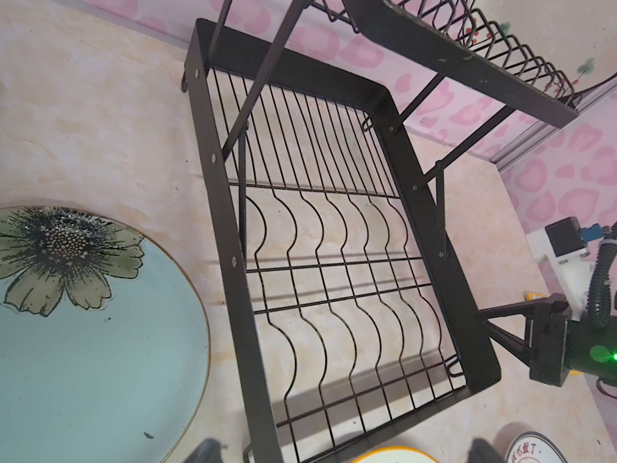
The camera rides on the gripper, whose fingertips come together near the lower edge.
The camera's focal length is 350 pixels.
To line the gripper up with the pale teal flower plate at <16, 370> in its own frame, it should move 21 cm left and 8 cm down.
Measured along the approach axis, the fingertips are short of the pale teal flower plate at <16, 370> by 12 cm.
